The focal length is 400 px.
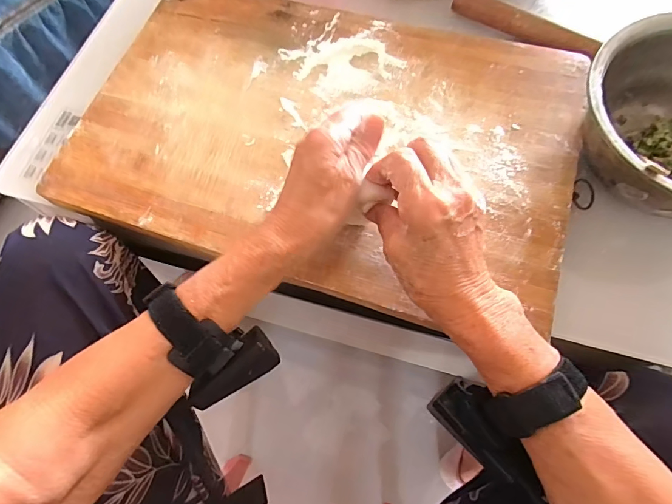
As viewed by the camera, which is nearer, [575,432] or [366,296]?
[575,432]

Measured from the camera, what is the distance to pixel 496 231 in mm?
339

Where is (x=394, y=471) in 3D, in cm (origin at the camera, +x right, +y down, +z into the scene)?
(10.0, 37.8, 67.8)

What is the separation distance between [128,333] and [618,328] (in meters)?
0.411

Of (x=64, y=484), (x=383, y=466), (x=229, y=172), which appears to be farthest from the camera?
(x=383, y=466)

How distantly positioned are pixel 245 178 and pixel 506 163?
0.237 meters

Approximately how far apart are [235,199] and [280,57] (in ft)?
0.559

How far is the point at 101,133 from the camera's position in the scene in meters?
0.391

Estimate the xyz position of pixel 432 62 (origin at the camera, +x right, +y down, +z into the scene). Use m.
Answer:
(0.097, -0.192, 0.409)

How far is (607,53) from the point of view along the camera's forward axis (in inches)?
13.09

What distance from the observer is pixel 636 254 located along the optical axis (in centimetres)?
39.7

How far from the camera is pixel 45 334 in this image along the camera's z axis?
0.307 meters

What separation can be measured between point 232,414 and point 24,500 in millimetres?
522

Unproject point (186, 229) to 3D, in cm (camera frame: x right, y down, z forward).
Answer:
(-13.2, -1.9, 34.8)

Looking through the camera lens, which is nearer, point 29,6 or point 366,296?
point 366,296

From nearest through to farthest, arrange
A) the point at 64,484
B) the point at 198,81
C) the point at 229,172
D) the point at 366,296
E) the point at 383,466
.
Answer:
the point at 64,484 < the point at 366,296 < the point at 229,172 < the point at 198,81 < the point at 383,466

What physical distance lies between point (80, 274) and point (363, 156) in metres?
0.252

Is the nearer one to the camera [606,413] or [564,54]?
[606,413]

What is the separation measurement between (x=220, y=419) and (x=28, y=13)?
31.73 inches

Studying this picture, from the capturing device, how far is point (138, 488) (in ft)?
1.052

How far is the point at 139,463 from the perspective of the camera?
0.327m

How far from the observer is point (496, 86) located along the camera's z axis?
1.295 feet

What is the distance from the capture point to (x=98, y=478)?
0.797 feet
